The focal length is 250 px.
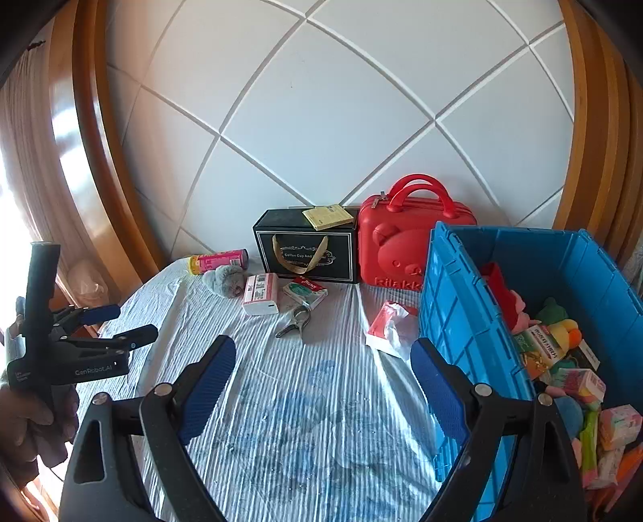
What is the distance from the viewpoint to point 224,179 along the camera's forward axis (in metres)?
0.71

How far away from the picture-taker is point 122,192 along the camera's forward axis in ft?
2.18

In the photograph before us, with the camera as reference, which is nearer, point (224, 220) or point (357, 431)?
point (357, 431)

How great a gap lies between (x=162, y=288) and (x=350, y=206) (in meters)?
0.72

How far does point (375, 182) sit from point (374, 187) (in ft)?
0.04

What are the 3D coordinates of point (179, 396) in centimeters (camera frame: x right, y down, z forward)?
(-5.1, 4.5, 7.1)

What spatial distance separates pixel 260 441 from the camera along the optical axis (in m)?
0.39

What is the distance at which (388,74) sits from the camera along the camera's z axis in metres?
0.44

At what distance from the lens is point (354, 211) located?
2.181 feet

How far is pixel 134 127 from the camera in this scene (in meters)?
0.60

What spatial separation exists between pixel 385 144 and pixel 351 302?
0.43 metres

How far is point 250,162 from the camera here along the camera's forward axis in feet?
2.16

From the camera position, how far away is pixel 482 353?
0.19m

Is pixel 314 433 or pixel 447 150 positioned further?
pixel 447 150

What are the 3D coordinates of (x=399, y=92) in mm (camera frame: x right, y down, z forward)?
(191, -437, 462)

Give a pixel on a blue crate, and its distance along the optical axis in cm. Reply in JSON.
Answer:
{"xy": [454, 317], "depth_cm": 26.7}

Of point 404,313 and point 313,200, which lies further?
point 313,200

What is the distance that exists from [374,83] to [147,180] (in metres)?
0.86
